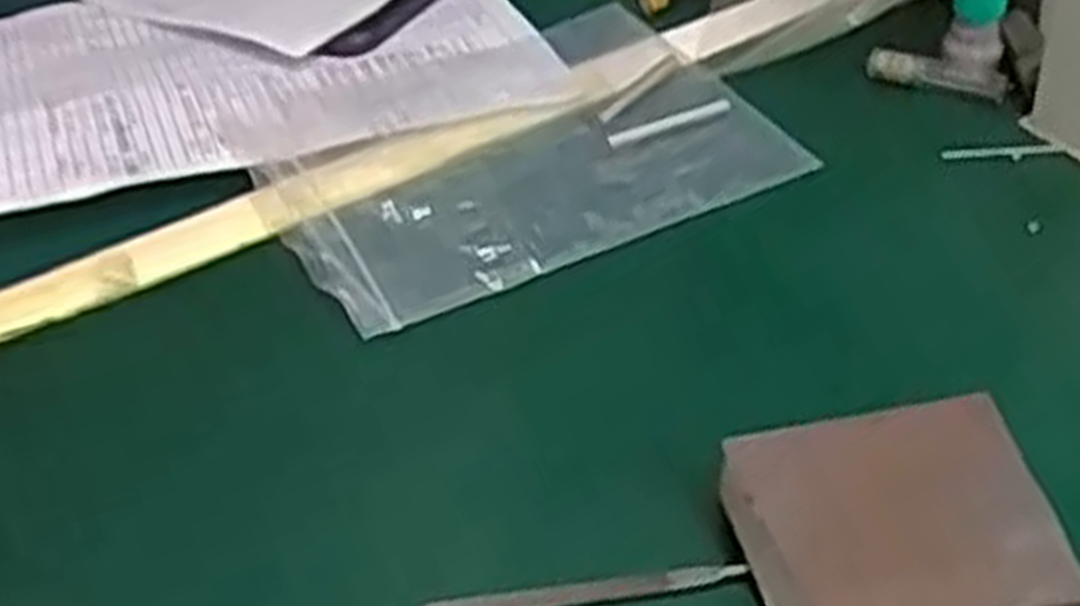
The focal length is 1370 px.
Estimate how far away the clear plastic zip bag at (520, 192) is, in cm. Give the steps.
Edges: (286, 247), (722, 81)
Real span ≈ 19.0 cm
Span in the image = sqrt((722 - 286)^2 + (247 - 81)^2) = 467 px
Distance = focal length * real span / span in the image = 1370 * 19.0 / 467 = 55.7 cm
